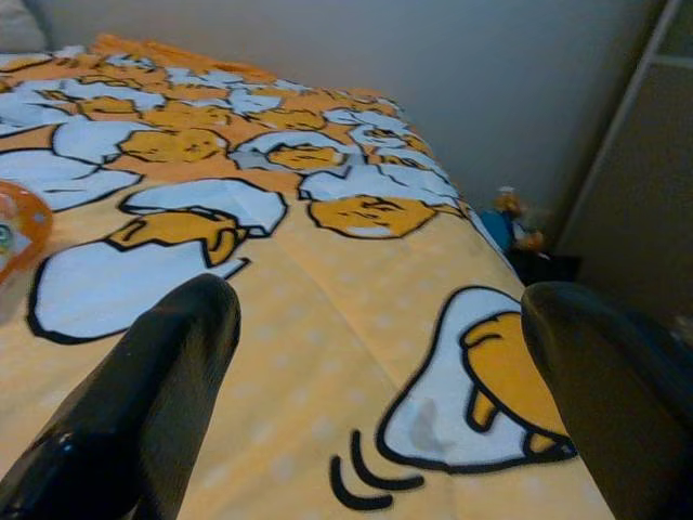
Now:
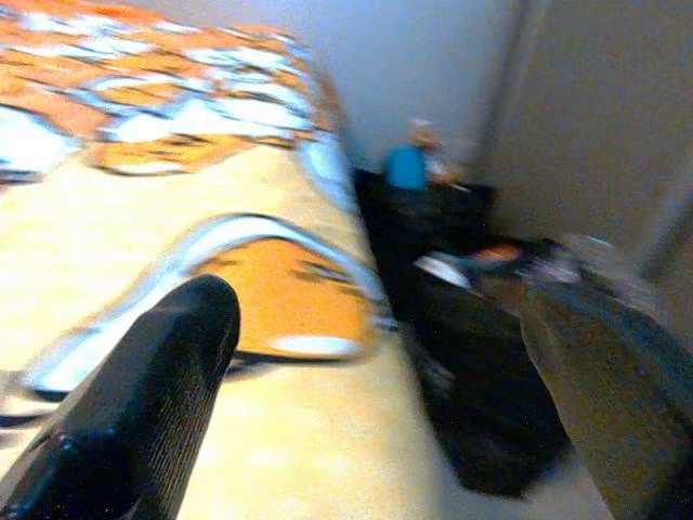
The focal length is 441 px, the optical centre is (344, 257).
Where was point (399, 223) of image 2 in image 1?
hidden
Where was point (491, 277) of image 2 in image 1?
hidden
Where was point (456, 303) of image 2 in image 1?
hidden
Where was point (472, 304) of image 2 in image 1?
hidden
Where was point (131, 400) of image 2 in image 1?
on the gripper
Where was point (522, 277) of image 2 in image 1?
hidden
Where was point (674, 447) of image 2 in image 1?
on the gripper
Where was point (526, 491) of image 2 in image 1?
out of view
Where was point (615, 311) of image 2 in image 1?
on the gripper
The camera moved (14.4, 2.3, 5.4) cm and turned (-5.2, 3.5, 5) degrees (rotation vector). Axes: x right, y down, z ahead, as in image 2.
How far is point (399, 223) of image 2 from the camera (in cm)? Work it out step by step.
Match in image 1: hidden, so can't triangulate
Depth by eye ≈ 103.7 cm
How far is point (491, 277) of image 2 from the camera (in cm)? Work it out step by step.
Match in image 1: hidden, so can't triangulate
Depth by eye ≈ 84.6 cm
